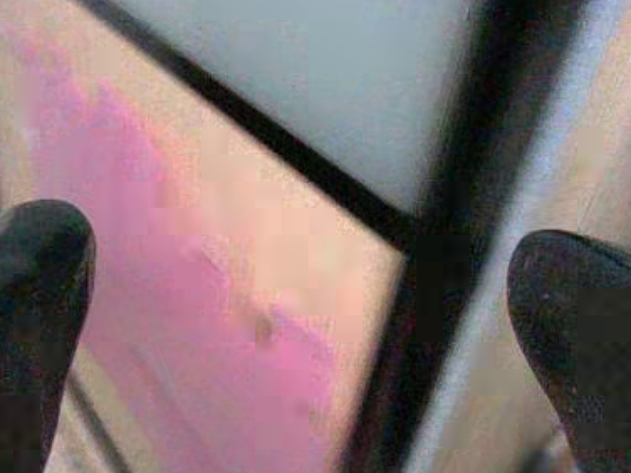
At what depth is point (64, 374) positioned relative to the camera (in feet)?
0.294

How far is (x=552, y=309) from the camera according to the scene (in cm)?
9.3

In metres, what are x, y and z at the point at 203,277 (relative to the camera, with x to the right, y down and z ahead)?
(-0.082, 0.030, 0.499)

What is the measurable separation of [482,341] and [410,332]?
0.115 ft

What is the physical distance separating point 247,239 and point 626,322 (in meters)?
0.365

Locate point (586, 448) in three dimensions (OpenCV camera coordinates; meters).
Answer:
(0.033, 0.026, 0.088)

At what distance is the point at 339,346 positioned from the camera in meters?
0.391

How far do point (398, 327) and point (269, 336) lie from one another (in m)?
0.127

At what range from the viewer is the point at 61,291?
8.4 centimetres

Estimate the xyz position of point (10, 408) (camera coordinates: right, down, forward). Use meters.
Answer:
(-0.032, 0.018, 0.069)

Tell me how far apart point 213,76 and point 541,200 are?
0.729ft

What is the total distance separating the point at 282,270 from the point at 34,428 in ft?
1.104

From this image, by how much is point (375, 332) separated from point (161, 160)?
22.4 cm

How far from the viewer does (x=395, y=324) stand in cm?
34.9

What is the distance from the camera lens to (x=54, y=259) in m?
0.081

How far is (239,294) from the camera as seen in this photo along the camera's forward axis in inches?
18.30

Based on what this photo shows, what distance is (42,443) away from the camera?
83mm

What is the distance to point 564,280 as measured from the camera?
0.297ft
